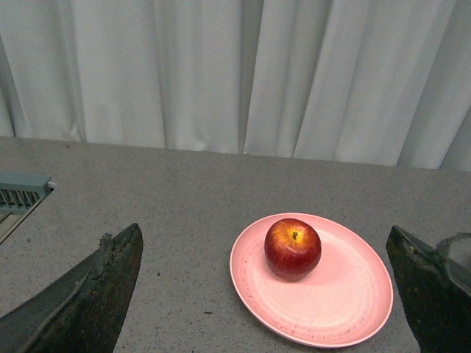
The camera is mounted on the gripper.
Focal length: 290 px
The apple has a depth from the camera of 38.8 cm.
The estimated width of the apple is 7.8 cm.
